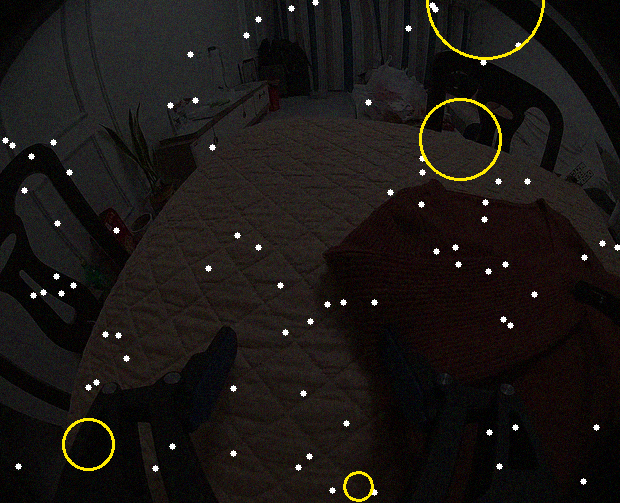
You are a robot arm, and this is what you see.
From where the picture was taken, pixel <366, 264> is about 12.5 centimeters away.
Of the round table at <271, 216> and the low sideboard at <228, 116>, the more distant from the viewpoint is the low sideboard.
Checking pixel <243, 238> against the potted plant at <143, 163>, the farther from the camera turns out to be the potted plant at <143, 163>.
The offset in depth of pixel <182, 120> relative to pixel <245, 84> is -78.2 centimeters.
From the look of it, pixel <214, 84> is 158.6 centimeters from the camera.
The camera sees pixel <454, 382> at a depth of 6.5 centimeters.
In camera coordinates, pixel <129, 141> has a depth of 92.6 centimeters.
